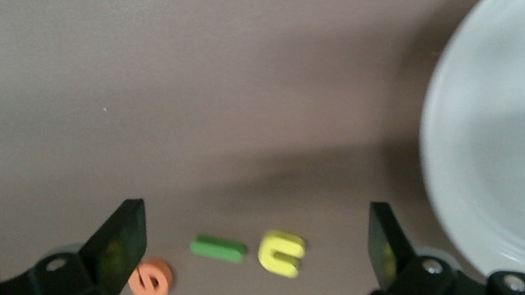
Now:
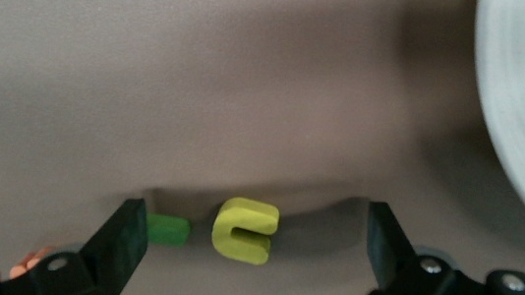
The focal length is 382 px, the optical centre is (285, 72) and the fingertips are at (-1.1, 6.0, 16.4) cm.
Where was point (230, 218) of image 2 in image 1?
[270, 243]
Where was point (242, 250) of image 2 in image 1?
[280, 267]
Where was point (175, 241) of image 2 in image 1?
[234, 259]
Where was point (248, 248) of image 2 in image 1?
[284, 266]
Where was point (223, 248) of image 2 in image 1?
[267, 265]
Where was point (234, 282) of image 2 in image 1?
[274, 289]
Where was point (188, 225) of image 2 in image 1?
[243, 248]
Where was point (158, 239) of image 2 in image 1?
[222, 256]
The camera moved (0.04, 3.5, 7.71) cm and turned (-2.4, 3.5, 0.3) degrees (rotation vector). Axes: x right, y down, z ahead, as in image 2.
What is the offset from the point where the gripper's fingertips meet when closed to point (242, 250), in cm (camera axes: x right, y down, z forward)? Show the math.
In image 1: (280, 267)
Lens distortion: small
With the camera's turn undone = (280, 267) rotated by (2.4, -3.5, -0.3) degrees = (258, 248)
Shift in x = 258 - 242 = 16 px
Pixels from centre = 258 - 285 = -27 px
Depth = (focal length * move right - pixels from centre * move ahead) / shift = (382 * 0.04 - (-27) * 7.71) / 16 = (15.28 - (-208.17)) / 16 = 223.45 / 16 = 14.0 cm
Right of the camera = (x - centre x) * depth / focal length = (242 - 285) * 14.0 / 382 = -1.6 cm
Down from the camera = (y - centre y) * depth / focal length = (250 - 72) * 14.0 / 382 = 6.5 cm
From the fingertips = (right, down, depth) - fingertips = (-1.6, 6.5, 14.0) - (-1.1, 6.0, 16.4) = (-0.5, 0.5, -2.4) cm
Between the fingers? maybe
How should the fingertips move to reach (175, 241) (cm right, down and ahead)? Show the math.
In image 1: (234, 259)
Lens distortion: small
With the camera's turn undone = (234, 259) rotated by (2.4, -3.5, -0.3) degrees = (212, 242)
Shift in x = 212 - 175 = 37 px
Pixels from centre = 212 - 285 = -73 px
Depth = (focal length * move right - pixels from centre * move ahead) / shift = (382 * 0.04 - (-73) * 7.71) / 37 = (15.28 - (-562.83)) / 37 = 578.11 / 37 = 15.6 cm
Right of the camera = (x - centre x) * depth / focal length = (175 - 285) * 15.6 / 382 = -4.5 cm
Down from the camera = (y - centre y) * depth / focal length = (241 - 72) * 15.6 / 382 = 6.9 cm
From the fingertips = (right, down, depth) - fingertips = (-4.5, 6.9, 15.6) - (-1.1, 6.0, 16.4) = (-3.4, 0.9, -0.8) cm
Between the fingers? maybe
